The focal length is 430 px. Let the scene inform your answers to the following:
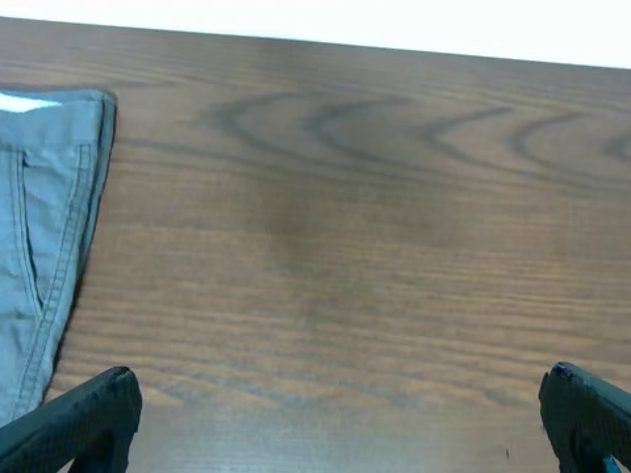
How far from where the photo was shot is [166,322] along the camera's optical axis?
0.352m

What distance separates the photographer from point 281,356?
347 mm

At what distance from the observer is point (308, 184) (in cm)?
39.5

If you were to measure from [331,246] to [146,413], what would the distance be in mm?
196

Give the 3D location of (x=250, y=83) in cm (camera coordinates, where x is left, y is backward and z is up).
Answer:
(6.4, -42.7, 15.2)

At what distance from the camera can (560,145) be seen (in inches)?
16.58

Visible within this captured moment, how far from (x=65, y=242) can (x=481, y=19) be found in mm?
422

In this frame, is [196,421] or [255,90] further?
[255,90]

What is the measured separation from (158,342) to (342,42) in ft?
1.116

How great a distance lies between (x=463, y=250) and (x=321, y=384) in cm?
17.2

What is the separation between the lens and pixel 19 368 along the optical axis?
1.047 feet

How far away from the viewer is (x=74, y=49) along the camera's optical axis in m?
0.430

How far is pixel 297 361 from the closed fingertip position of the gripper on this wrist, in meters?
0.260

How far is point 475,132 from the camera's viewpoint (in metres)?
0.422

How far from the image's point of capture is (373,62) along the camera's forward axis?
17.41 inches

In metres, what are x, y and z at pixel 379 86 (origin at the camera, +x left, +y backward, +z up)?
(-0.066, -0.433, 0.154)

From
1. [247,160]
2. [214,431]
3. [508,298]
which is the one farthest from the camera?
[247,160]

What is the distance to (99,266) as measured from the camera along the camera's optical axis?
0.364 metres

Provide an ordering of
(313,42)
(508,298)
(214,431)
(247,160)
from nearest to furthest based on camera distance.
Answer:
(214,431) → (508,298) → (247,160) → (313,42)

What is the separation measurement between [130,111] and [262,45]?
0.478ft

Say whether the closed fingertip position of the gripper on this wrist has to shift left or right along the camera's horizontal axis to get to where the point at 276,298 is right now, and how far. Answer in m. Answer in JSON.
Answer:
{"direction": "left", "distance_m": 0.037}

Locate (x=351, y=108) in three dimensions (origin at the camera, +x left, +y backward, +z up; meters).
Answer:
(-0.036, -0.423, 0.127)

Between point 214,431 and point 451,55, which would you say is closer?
point 214,431

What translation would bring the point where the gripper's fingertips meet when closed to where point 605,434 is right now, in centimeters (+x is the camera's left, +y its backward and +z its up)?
(-4.5, 2.5, 0.0)

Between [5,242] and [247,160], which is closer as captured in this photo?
[5,242]

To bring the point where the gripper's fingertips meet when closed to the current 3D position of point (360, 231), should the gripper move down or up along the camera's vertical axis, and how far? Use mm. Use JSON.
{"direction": "up", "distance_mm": 38}

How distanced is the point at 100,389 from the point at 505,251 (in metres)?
0.369
